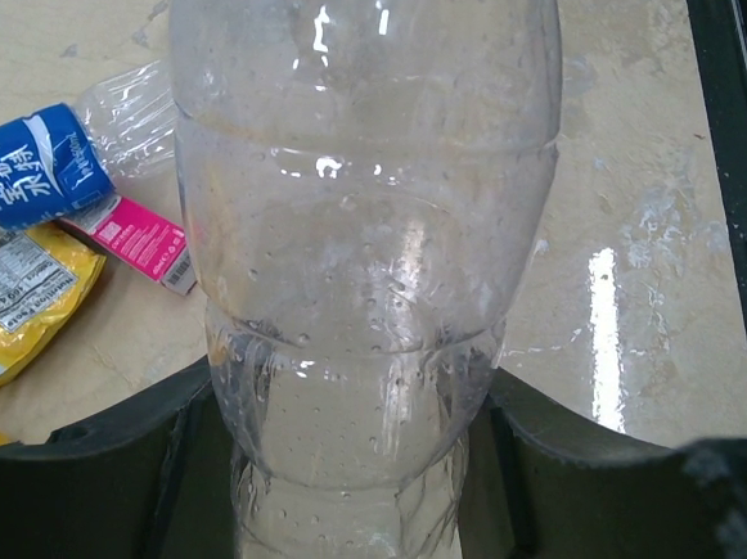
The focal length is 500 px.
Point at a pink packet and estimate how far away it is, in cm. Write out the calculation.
Location: (136, 238)
Endpoints: (123, 260), (152, 211)
Apparent size = sqrt((152 - 123)^2 + (260 - 211)^2) = 57 px
Actual size: about 3.6 cm
Depth = focal length * actual size / apparent size = 500 * 3.6 / 57 = 31.6 cm
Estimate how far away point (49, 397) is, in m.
0.322
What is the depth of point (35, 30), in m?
0.480
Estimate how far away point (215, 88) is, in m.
0.309
